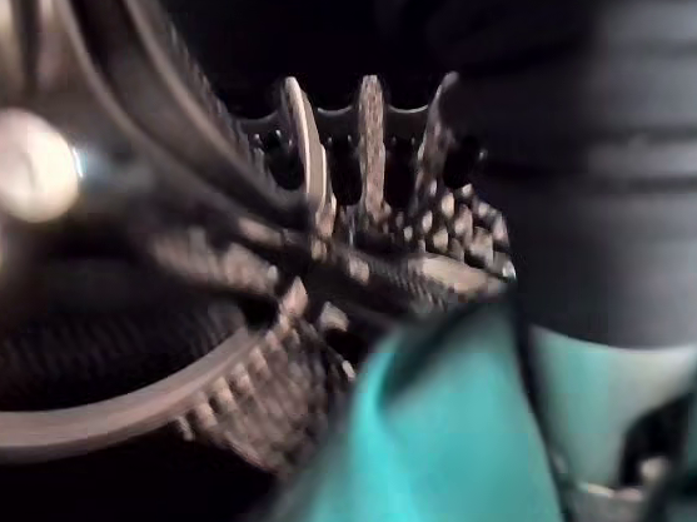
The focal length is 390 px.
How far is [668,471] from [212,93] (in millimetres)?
181

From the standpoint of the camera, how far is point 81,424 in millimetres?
143

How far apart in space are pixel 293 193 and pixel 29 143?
10.5cm

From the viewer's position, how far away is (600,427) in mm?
64

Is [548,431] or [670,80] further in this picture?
[548,431]

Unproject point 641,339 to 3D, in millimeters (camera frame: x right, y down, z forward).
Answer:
(45, 12, 57)

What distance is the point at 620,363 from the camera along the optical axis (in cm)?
5.9

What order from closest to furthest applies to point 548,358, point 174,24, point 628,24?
1. point 628,24
2. point 548,358
3. point 174,24

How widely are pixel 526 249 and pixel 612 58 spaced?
2.8cm

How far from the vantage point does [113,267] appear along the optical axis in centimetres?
16.7

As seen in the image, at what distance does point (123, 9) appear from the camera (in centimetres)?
15.4

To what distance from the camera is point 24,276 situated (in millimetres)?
156

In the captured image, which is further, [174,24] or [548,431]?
[174,24]

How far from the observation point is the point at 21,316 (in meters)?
0.152

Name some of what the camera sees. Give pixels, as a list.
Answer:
- woven basket (255, 378)

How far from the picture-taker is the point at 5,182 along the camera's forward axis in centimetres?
15.3

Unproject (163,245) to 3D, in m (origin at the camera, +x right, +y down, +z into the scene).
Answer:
(-0.076, -0.006, 0.169)
